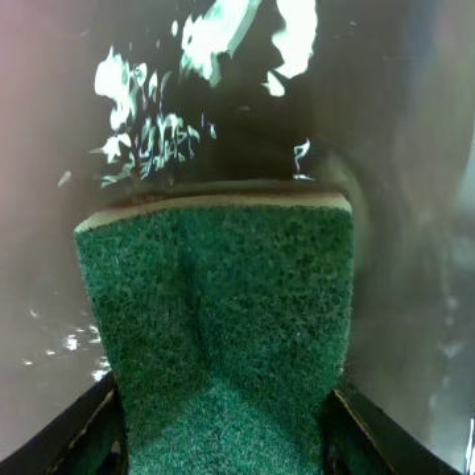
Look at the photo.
In the wrist camera frame, the gripper points at the green sponge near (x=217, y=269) by going up.
The left/right gap between the gripper fingers and the green sponge measures 0.1 centimetres left.
